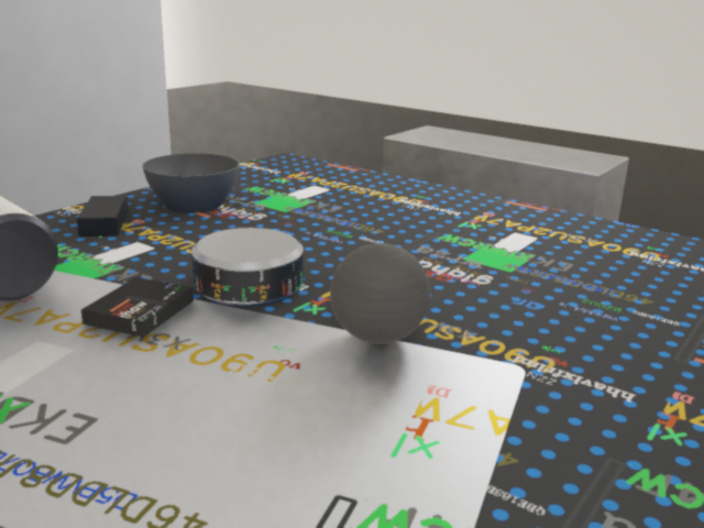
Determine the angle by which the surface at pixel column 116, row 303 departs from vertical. 90°
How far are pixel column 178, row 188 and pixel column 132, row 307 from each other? 23.5 centimetres
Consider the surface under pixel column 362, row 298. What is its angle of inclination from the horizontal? 75°
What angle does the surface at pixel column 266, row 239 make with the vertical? 90°
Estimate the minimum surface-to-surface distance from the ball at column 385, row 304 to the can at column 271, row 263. 5.3 centimetres
